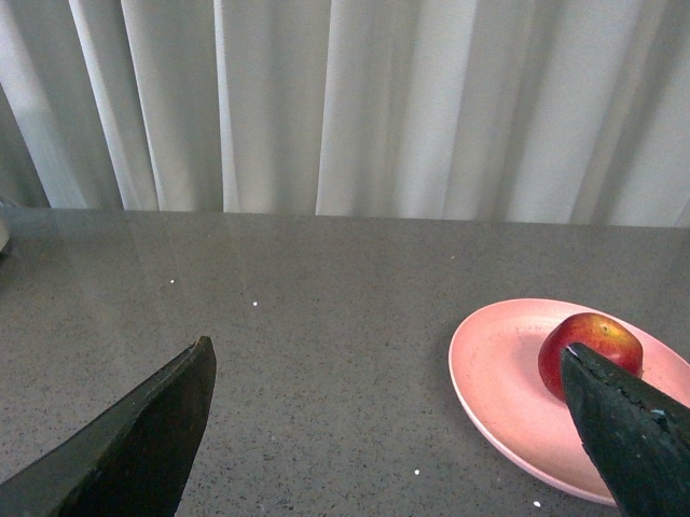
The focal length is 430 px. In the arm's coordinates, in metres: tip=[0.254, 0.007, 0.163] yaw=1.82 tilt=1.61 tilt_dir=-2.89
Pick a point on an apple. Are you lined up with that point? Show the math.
Apple: at (599, 333)
Spot straight below the gripper: below the image
Gap right in the image ~ 0.209 m
Gap up in the image ~ 0.209 m
Image right, in the arm's axes = (cos(yaw), sin(yaw)) = (cos(1.82), sin(1.82)) = (-0.247, 0.969)
Image up, in the arm's axes = (-sin(yaw), cos(yaw)) = (-0.969, -0.247)
Move = gap right * image right + gap up * image up = 0.209 * (-0.247, 0.969) + 0.209 * (-0.969, -0.247) = (-0.254, 0.151) m
Target = tip + move = (0.254, 0.007) + (-0.254, 0.151) = (0.000, 0.158) m
Distance to move = sqrt((-0.254)**2 + 0.151**2) = 0.295 m
Lined up (within 0.02 m)? 0.295 >= 0.02, so no
